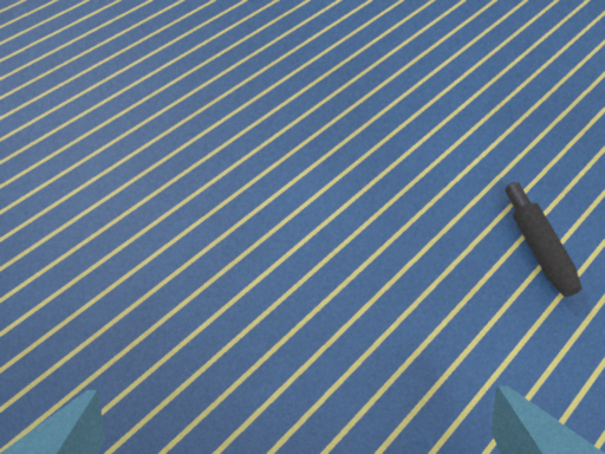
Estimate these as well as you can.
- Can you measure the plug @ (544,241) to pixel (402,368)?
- 2.4 inches
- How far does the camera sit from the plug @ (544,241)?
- 7.0 inches
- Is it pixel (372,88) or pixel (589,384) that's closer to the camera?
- pixel (589,384)
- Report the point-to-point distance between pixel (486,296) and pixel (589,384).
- 1.5 inches
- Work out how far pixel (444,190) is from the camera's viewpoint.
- 7.9 inches
